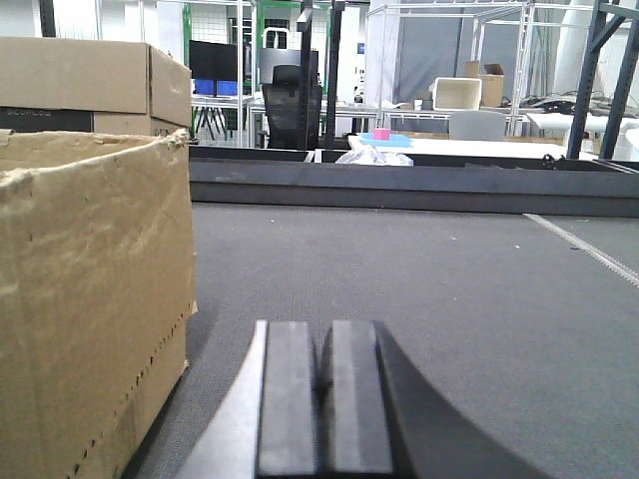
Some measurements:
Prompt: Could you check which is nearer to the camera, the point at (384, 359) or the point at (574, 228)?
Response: the point at (384, 359)

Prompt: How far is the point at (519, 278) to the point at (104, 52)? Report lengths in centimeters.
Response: 79.1 cm

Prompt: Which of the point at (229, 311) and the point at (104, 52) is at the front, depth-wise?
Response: the point at (229, 311)

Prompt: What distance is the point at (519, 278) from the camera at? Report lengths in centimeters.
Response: 65.6 cm

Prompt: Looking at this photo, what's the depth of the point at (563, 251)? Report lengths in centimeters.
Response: 77.5 cm

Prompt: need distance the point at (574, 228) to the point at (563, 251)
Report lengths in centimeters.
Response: 17.0 cm

